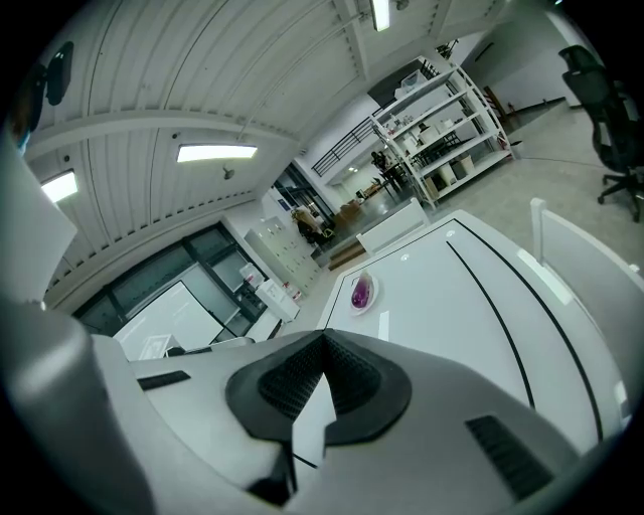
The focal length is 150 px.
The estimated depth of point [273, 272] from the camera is 2.681 meters.
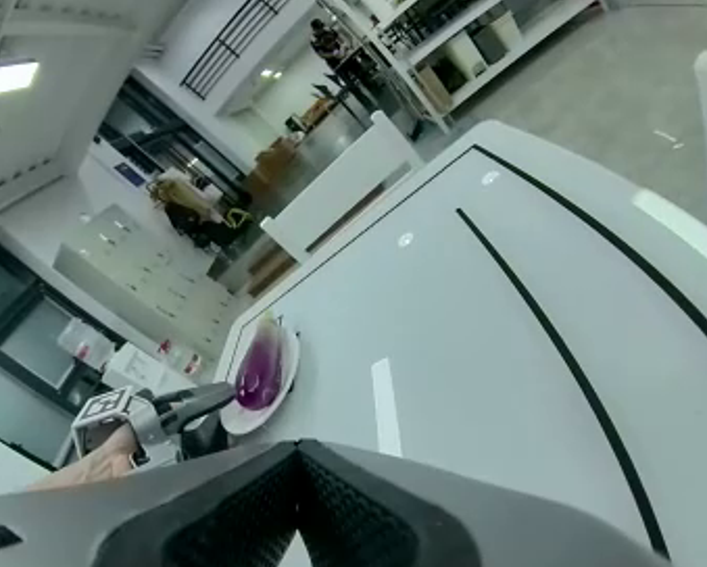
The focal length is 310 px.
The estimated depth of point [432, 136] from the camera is 2.383 meters.
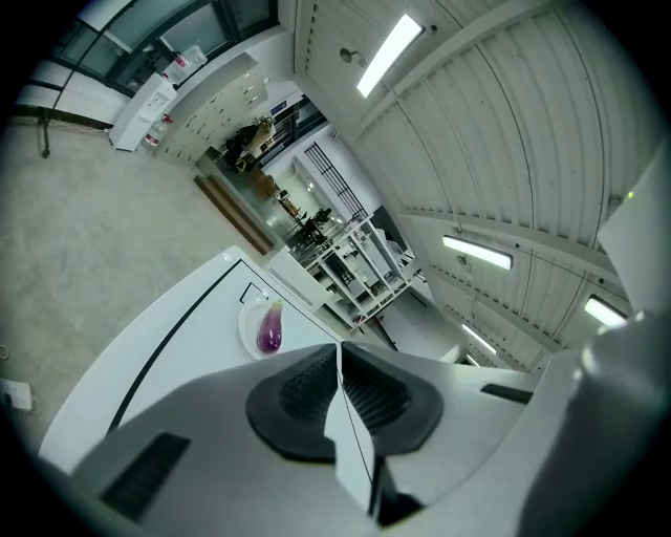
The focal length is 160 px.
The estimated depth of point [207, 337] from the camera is 0.171 meters.
